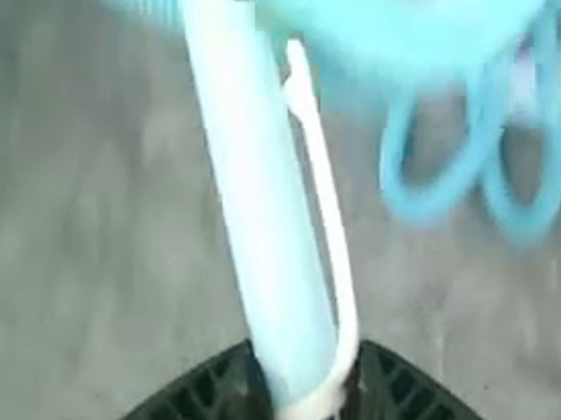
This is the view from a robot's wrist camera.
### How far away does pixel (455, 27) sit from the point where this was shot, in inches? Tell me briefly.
The distance between the lens and pixel (455, 27) is 5.0 inches.

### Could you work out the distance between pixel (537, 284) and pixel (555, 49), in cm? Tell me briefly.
The segment joining pixel (537, 284) and pixel (555, 49) has a length of 5.8 centimeters.

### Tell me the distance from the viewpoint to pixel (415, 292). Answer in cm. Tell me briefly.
Pixel (415, 292) is at a depth of 22.6 centimeters.

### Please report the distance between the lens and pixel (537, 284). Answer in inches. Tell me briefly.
Pixel (537, 284) appears at a camera distance of 8.8 inches.

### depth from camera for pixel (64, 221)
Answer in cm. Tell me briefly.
The distance between the lens and pixel (64, 221) is 22.8 centimeters.

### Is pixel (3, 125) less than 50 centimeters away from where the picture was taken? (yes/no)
yes

